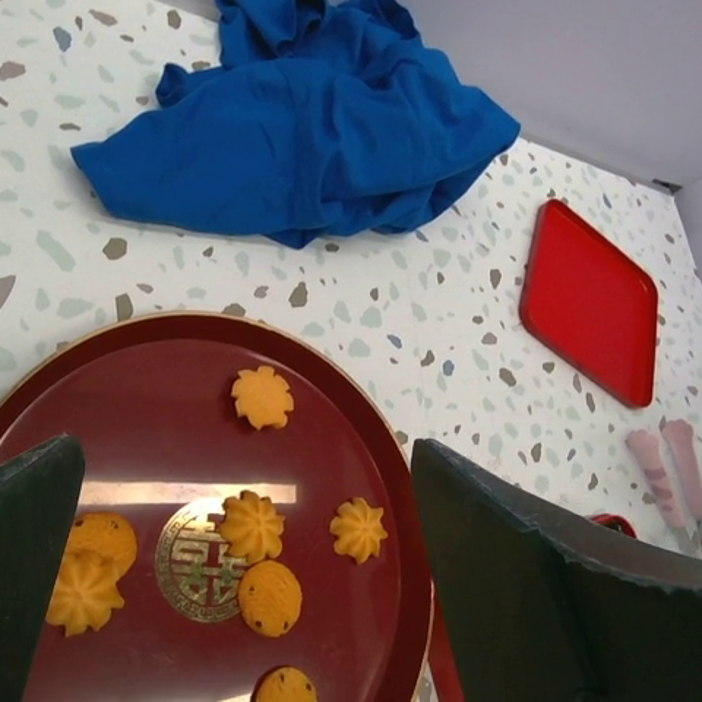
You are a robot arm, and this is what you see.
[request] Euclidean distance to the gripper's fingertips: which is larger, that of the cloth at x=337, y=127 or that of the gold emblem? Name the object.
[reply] the cloth
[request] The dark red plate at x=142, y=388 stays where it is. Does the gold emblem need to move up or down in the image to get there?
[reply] up
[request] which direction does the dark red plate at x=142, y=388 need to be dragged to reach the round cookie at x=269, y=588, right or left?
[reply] right
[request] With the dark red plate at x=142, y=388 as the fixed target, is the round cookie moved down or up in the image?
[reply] up
